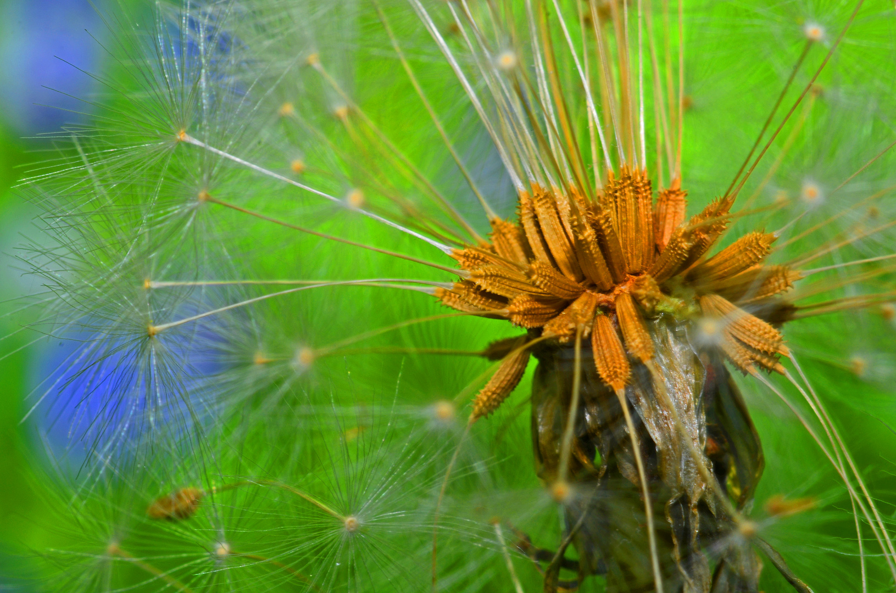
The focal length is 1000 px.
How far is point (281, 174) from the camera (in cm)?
4.4
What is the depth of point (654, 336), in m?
0.033
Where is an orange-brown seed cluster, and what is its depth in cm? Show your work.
Position in the image: (616, 277)
Opposite edges: (437, 293), (796, 274)
Span in the image = √((796 − 437)² + (293 − 274)²) = 360 px
Real span ≈ 1.2 cm
Distance = focal length × real span / span in the image = 1000 × 1.2 / 360 = 3.3 cm
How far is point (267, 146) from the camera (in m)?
0.043
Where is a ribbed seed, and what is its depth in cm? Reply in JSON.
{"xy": [625, 218], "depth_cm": 3.4}
